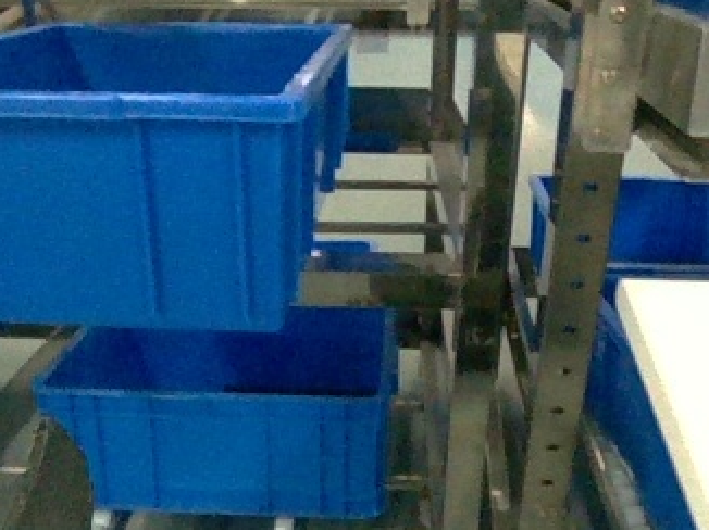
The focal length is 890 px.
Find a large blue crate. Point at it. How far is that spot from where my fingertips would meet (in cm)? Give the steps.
Where the fingertips would meet: at (456, 478), depth ≈ 10.0 cm
Large blue crate: at (264, 424), depth ≈ 101.2 cm
Ahead = object depth − fingertip depth = 101.2 − 10.0 = 91.2 cm
Right of the fingertips ≈ -14.1 cm
Down from the fingertips ≈ 14.4 cm
Total distance = √(ahead² + right² + down²) = √(91.2² + (-14.1)² + 14.4²) = 93.4 cm
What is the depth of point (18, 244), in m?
0.616
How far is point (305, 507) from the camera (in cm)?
105.2
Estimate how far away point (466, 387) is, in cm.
84.2
